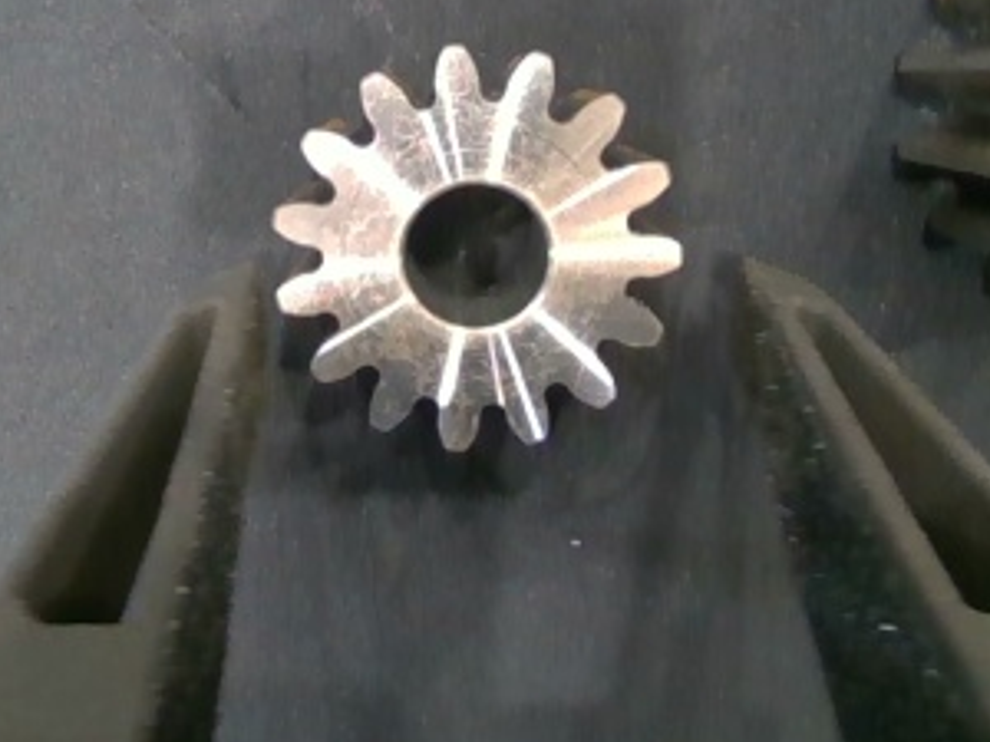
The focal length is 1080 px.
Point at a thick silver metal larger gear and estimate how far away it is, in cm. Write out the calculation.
Pixel: (473, 156)
Edge pixels: (452, 47), (495, 404)
Apparent size = √((495 − 452)² + (404 − 47)²) = 360 px
True size ≈ 3.6 cm
Depth = focal length × true size / apparent size = 1080 × 3.6 / 360 = 10.8 cm
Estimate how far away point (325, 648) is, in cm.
14.8
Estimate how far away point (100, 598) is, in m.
0.083
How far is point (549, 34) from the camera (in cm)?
12.7
